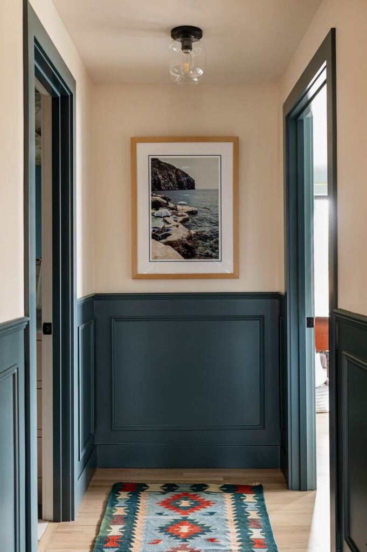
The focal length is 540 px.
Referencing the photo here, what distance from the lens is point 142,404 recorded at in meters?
3.50

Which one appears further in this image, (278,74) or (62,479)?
(278,74)

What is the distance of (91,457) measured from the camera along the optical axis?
131 inches

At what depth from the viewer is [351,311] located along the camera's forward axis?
2004 mm

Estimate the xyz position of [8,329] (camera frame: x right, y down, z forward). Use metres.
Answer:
(-0.57, 0.17, 1.76)

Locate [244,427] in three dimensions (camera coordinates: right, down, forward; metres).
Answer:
(0.40, 0.98, 3.51)

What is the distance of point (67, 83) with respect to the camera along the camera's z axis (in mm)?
2688

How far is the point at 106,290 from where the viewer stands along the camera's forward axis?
351 centimetres

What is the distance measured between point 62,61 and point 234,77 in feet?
3.94

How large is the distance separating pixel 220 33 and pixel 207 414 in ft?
7.40

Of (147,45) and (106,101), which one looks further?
(106,101)

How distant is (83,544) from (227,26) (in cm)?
258

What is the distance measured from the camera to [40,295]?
124 inches

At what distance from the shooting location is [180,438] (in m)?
3.50

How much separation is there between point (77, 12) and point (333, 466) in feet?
7.56

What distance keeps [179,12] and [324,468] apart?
282 centimetres

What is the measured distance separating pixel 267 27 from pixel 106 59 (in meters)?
0.93

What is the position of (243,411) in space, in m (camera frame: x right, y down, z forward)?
(0.39, 0.88, 3.50)

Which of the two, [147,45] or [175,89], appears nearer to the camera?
[147,45]

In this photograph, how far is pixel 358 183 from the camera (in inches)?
75.7

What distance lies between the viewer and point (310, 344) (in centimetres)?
316
